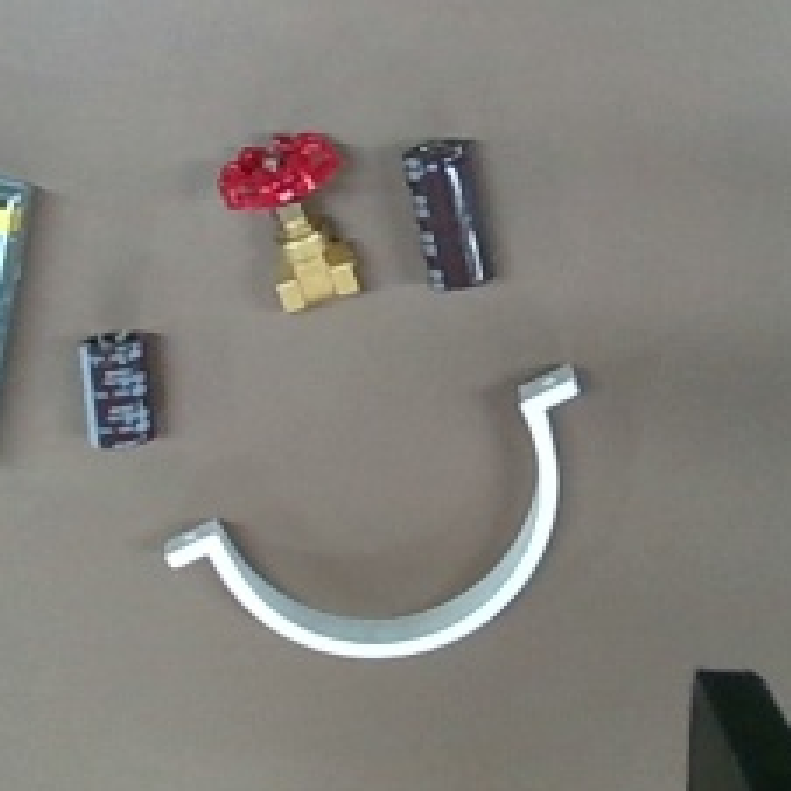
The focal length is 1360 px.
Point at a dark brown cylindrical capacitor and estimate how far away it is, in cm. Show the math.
Position in the image: (439, 166)
Opposite edges: (436, 140), (458, 289)
Size in the image = √((458 - 436)² + (289 - 140)²) = 151 px
True size ≈ 6.4 cm
Distance from the camera = focal length × true size / size in the image = 1360 × 6.4 / 151 = 57.6 cm
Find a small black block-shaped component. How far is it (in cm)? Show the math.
Position in the image: (120, 358)
Opposite edges: (116, 334), (120, 446)
Size in the image = √((120 - 116)² + (446 - 334)²) = 112 px
True size ≈ 4.9 cm
Distance from the camera = focal length × true size / size in the image = 1360 × 4.9 / 112 = 59.5 cm
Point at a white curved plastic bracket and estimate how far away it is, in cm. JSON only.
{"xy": [414, 635], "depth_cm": 61.4}
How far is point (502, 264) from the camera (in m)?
0.605
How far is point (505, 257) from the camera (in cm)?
60.4
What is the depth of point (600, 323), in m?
0.608
